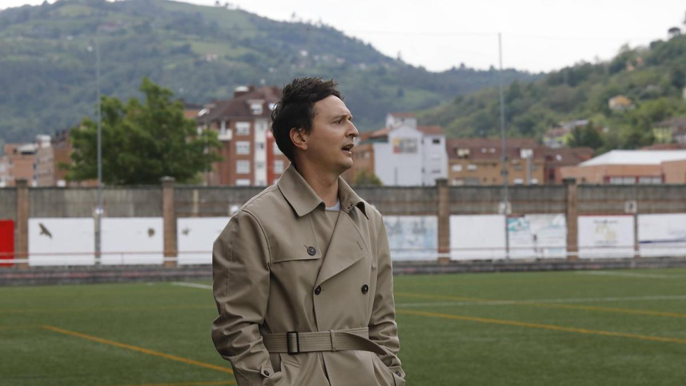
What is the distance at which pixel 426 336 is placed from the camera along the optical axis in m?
17.8

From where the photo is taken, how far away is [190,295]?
3061cm

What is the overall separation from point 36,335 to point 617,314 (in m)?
10.7

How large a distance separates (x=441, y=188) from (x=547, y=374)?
4254 centimetres

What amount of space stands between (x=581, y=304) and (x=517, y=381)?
40.9ft

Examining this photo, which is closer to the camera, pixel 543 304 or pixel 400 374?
pixel 400 374

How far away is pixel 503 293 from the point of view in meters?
29.9

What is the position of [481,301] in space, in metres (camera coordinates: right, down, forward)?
(3.24, 2.55, 26.25)

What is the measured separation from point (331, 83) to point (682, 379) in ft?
28.8

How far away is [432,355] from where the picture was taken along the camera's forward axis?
1502 cm

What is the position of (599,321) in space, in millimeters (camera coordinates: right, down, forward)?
(4597, 2291, 20000)

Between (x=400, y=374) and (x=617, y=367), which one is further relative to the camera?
(x=617, y=367)

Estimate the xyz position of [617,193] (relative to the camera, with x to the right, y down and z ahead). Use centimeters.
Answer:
(1377, 3, 5616)

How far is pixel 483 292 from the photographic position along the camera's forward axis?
30.4m

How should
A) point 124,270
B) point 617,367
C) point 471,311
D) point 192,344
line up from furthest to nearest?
1. point 124,270
2. point 471,311
3. point 192,344
4. point 617,367

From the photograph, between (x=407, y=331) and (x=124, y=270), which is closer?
(x=407, y=331)

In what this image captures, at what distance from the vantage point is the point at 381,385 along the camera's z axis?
15.0 ft

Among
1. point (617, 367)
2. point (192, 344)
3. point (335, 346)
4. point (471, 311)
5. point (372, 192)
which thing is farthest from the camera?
point (372, 192)

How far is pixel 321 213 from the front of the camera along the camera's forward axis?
14.9 feet

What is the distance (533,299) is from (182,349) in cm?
1255

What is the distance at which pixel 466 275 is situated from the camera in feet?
144

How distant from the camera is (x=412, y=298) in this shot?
27984mm

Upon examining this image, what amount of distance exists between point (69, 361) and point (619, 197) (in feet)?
147
